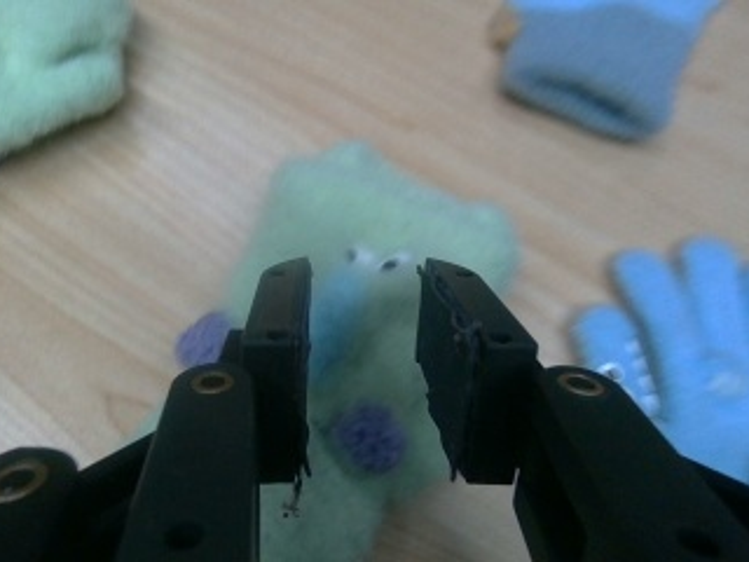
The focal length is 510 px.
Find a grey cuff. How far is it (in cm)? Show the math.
Position in the image: (602, 57)
Edges: (517, 36), (675, 89)
Size in the image = √((675 - 517)² + (89 - 36)²) = 167 px
Actual size ≈ 5.7 cm
Depth = focal length · actual size / size in the image = 510 · 5.7 / 167 = 17.4 cm
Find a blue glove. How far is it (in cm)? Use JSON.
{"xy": [710, 340], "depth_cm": 14.4}
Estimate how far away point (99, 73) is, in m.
0.154
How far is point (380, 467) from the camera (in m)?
0.100
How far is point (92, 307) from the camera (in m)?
0.143
